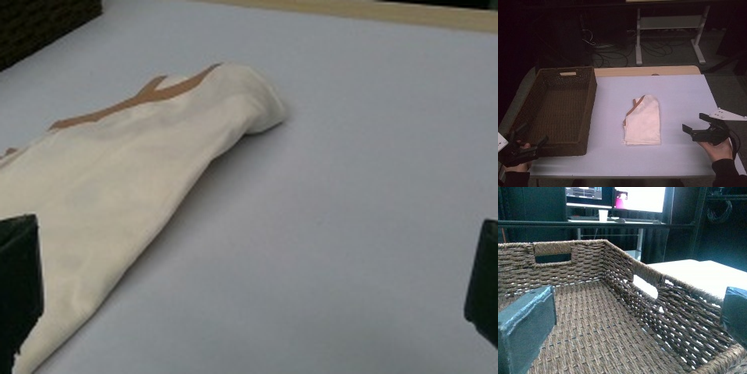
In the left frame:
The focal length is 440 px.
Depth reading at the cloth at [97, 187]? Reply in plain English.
It's roughly 10.0in from the lens.
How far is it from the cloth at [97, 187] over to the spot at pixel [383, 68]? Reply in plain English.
About 9.0in.
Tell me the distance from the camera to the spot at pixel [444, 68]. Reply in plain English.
Somewhere near 13.0in.
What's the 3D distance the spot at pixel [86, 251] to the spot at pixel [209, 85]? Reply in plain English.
~5.9in
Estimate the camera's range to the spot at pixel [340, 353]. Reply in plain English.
About 7.2in.
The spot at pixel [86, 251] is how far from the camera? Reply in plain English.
That's 8.7in.
